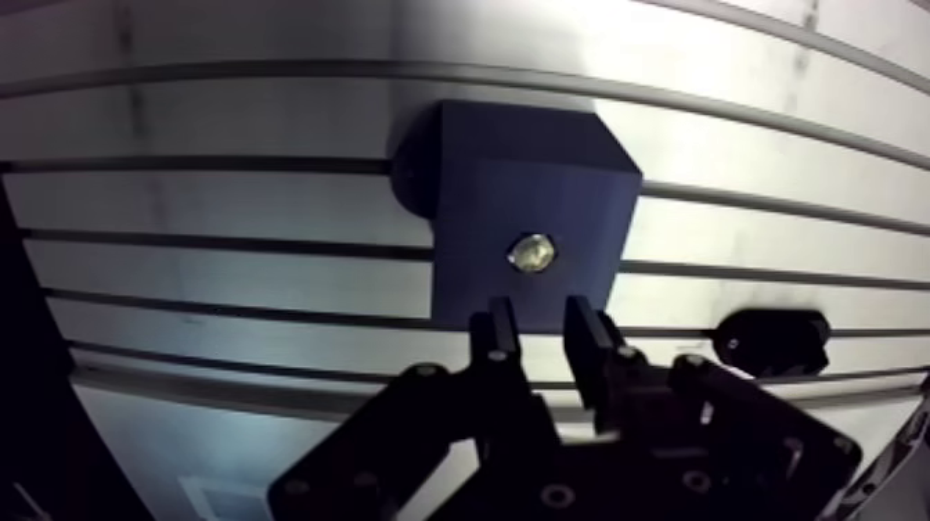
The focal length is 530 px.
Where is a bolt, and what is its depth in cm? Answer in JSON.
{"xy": [530, 255], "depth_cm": 20.2}
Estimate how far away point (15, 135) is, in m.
0.235
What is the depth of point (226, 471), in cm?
39.3
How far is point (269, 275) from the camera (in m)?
0.295
